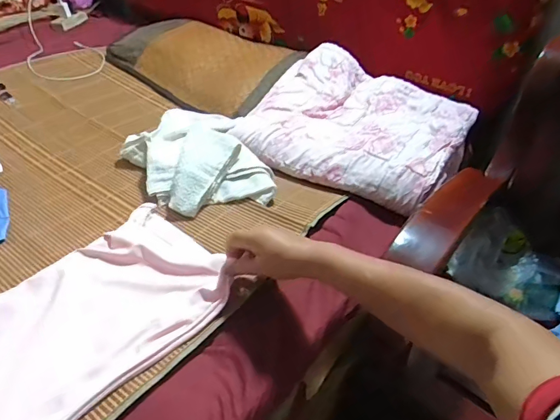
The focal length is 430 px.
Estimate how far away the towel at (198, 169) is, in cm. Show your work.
Edges: (122, 158), (259, 159)
Physical span ~ 26.8 cm
Apparent span = sqrt((259 - 122)**2 + (159 - 158)**2) = 137 px
Depth = focal length * physical span / apparent span = 430 * 26.8 / 137 = 84.1 cm
